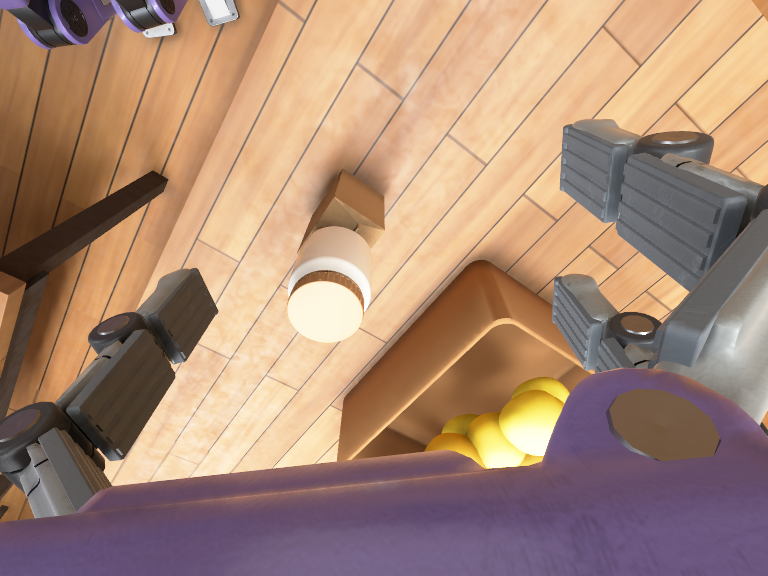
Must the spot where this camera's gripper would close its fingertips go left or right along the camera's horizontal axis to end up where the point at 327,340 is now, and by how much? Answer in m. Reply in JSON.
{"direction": "left", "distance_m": 0.056}

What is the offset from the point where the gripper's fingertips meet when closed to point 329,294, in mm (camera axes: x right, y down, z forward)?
(-50, 15, 242)

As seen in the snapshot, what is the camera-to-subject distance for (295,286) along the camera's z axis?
1.299 ft

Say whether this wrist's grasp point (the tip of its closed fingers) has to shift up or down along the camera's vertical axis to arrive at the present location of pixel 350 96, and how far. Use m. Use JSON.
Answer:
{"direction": "up", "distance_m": 0.263}

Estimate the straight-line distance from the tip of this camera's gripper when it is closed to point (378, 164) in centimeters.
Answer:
50.7

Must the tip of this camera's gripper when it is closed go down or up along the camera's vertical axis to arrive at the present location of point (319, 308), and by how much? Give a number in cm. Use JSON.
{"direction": "down", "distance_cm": 2.9}

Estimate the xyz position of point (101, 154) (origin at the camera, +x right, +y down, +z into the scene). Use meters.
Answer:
(-1.015, -0.480, 1.440)

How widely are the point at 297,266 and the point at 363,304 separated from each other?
0.08 metres

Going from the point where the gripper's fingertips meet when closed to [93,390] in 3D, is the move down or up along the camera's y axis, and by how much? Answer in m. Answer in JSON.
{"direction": "down", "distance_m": 0.034}

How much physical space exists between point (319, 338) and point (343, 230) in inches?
5.16

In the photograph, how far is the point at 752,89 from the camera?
22.24 inches

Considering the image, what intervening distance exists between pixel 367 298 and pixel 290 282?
0.08m

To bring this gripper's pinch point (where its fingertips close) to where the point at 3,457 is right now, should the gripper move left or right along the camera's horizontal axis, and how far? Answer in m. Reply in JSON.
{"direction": "left", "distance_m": 0.076}

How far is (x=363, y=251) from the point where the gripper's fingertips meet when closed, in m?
0.31

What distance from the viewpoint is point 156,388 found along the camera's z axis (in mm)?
117

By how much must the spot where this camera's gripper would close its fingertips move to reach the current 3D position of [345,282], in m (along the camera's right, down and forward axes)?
(-0.035, 0.004, 0.244)

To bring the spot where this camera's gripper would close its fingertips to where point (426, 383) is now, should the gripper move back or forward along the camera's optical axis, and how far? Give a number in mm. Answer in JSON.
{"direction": "forward", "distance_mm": 476}

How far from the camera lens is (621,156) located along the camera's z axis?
0.10 meters

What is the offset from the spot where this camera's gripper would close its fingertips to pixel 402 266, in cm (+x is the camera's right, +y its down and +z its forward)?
(3.6, -2.9, 56.9)

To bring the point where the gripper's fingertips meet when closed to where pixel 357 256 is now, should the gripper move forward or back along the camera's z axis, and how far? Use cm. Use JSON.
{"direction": "forward", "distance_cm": 28.7}
